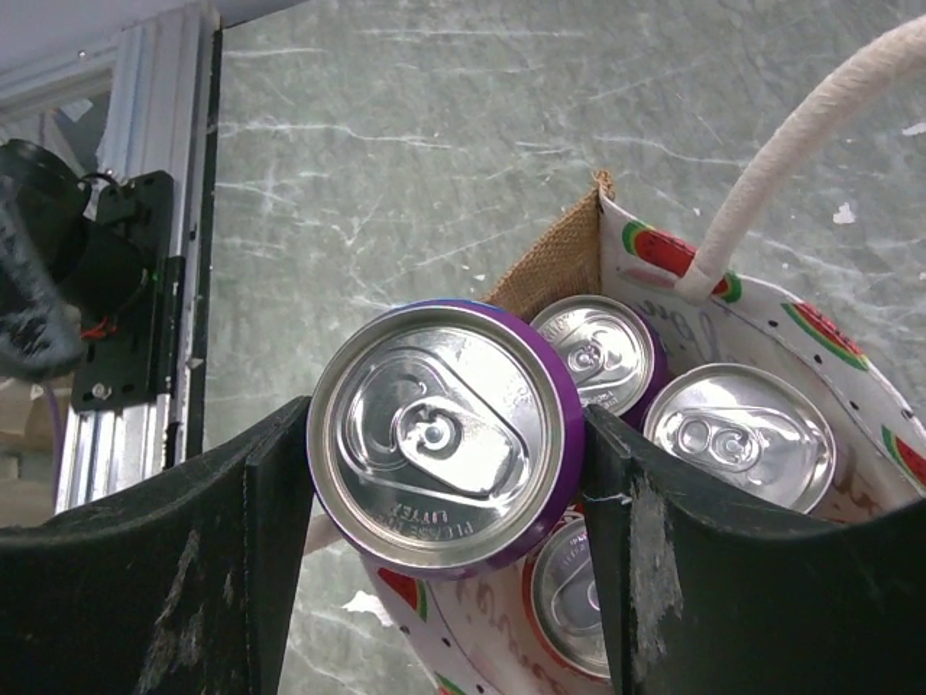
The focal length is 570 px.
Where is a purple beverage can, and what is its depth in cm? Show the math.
Pixel: (444, 427)
Endpoints: (445, 300), (445, 578)
Span in the image = 578 - 300 = 278 px
True span ≈ 5.7 cm
Depth = focal length · true span / span in the image = 570 · 5.7 / 278 = 11.7 cm
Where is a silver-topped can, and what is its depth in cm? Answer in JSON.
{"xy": [734, 420], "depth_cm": 17.7}
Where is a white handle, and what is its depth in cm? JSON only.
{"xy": [891, 57], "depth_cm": 11.2}
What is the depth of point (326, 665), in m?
0.33
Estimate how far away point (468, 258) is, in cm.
38.7
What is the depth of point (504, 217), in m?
0.39
